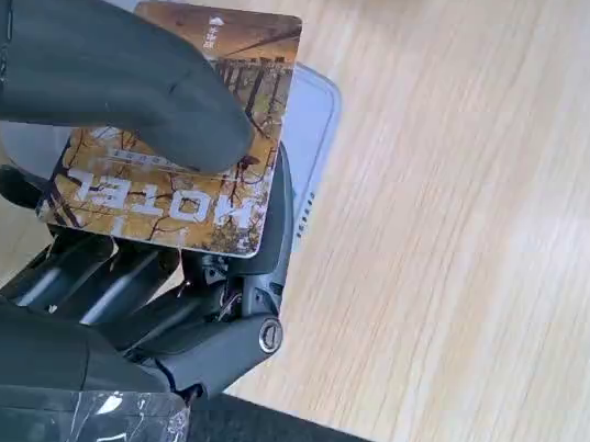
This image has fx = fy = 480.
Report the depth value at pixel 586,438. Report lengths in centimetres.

32.3 centimetres.

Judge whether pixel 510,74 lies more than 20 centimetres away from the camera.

Yep.

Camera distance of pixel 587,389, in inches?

12.8 inches.

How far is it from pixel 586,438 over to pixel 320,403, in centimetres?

19.9 centimetres.

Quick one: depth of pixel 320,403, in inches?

9.2 inches.

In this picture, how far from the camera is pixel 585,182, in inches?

12.8 inches.

